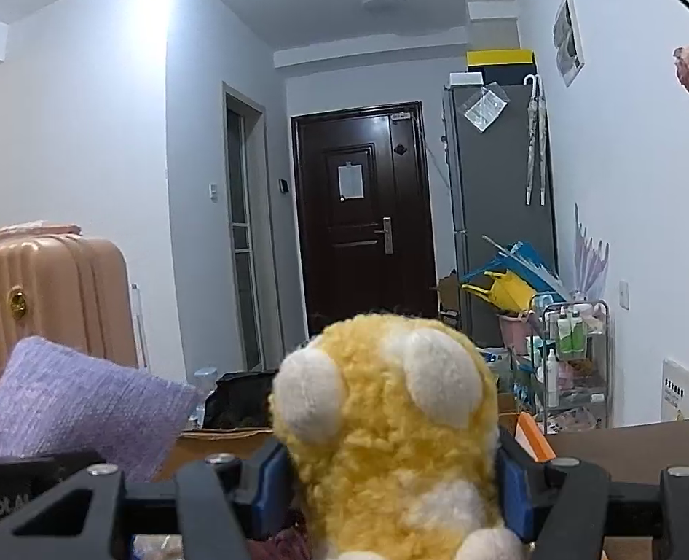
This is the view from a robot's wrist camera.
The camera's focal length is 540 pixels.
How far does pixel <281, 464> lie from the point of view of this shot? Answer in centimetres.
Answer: Approximately 11.0 cm.
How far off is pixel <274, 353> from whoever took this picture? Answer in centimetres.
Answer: Estimated at 409.8 cm.
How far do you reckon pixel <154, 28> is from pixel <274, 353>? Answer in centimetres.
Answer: They're about 248.0 cm apart.
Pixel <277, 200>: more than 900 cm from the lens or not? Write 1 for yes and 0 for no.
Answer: 0
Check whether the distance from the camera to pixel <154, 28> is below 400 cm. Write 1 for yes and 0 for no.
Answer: 1
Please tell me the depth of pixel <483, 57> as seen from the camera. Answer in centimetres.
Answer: Looks like 292.7 cm.
